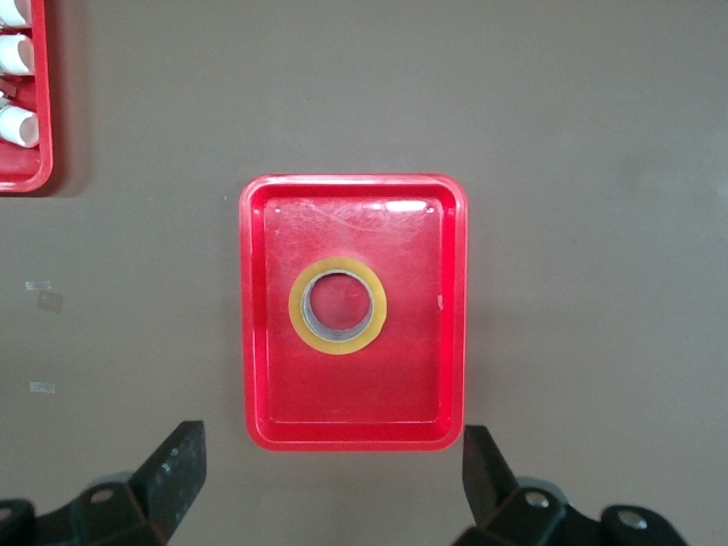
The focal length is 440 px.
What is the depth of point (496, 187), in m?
0.535
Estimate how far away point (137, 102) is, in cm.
52.8
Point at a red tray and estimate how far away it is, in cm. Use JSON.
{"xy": [378, 389], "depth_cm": 55.7}
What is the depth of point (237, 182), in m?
0.537
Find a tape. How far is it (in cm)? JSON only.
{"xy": [322, 338], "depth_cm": 50.2}
